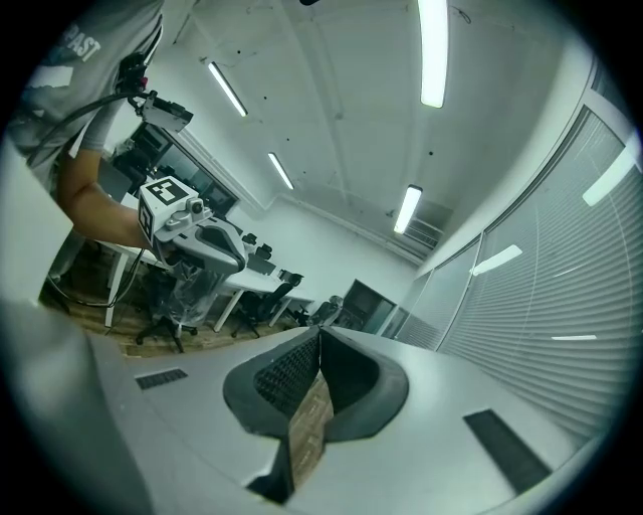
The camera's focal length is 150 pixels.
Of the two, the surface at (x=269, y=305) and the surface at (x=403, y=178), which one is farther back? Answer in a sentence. Comparing the surface at (x=269, y=305) with the surface at (x=403, y=178), the object at greater depth is the surface at (x=403, y=178).
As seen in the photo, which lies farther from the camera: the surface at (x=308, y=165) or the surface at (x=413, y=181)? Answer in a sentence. Ranking the surface at (x=308, y=165) and the surface at (x=413, y=181) by depth, the farther comes out as the surface at (x=308, y=165).
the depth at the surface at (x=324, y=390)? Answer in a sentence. From the lens, the surface at (x=324, y=390) is about 1.80 m away.
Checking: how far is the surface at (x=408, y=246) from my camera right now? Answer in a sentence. The z-distance from the camera to the surface at (x=408, y=246) is 3.39 m.
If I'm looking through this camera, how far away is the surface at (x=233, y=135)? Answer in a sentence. The surface at (x=233, y=135) appears at a camera distance of 3.16 m.
